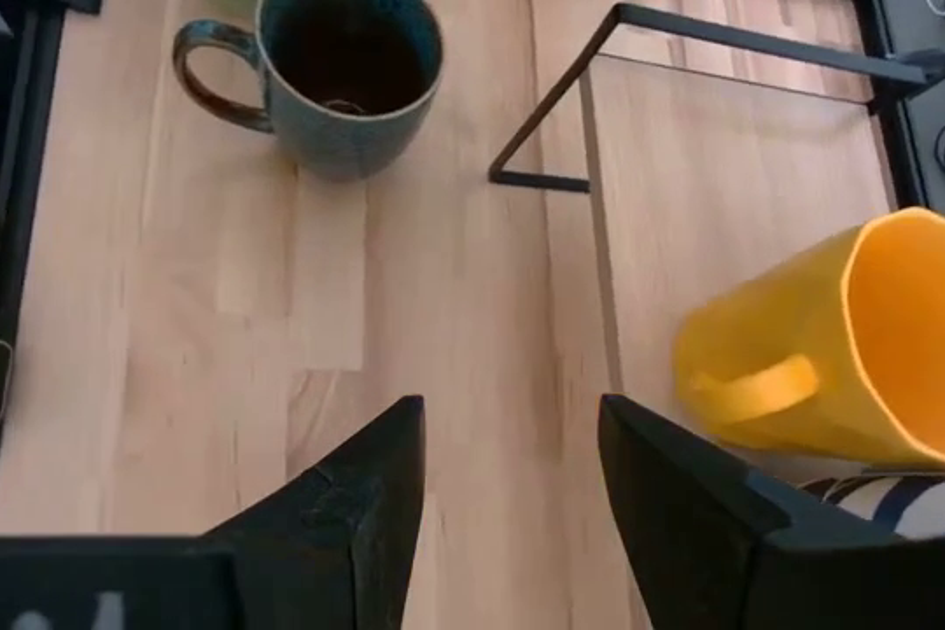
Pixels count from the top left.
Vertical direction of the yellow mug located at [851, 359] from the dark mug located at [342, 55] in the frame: down
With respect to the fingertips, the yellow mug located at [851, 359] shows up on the right side of the frame.
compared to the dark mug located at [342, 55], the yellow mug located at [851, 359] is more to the right in this shot.
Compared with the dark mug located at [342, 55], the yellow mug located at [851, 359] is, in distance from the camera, closer.
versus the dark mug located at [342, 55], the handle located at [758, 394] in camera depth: closer
